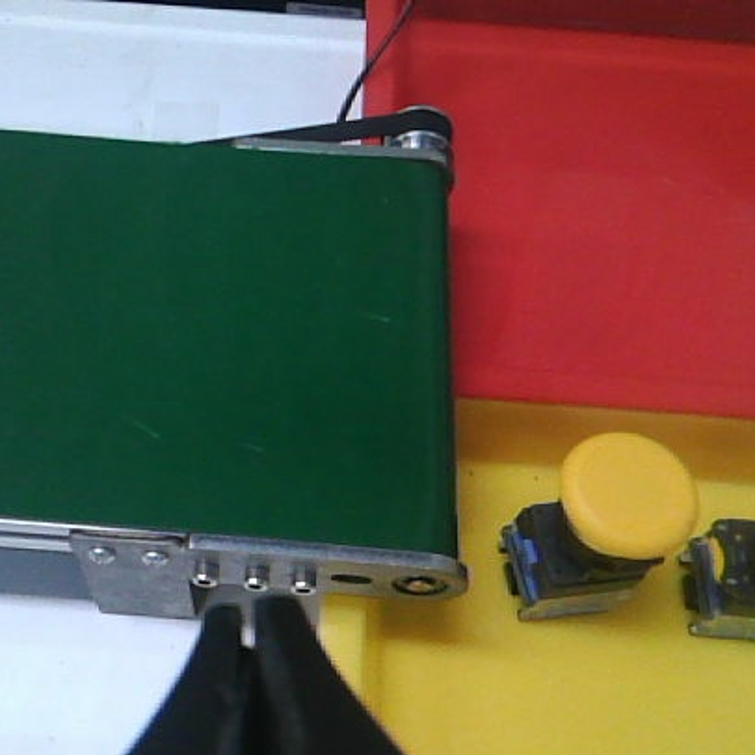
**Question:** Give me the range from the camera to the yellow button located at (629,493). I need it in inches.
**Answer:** 10.2

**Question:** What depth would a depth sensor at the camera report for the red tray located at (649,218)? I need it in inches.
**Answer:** 16.0

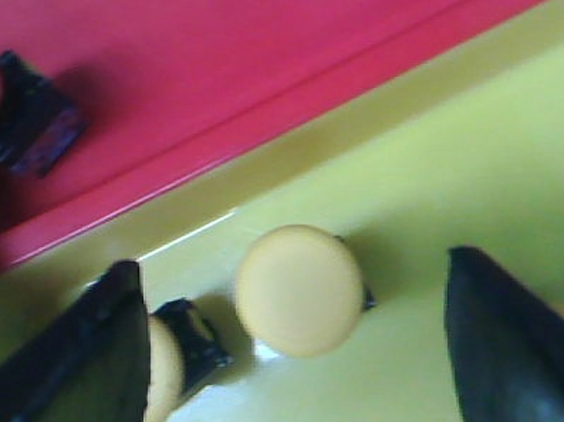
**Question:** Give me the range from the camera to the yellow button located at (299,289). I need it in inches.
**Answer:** 8.1

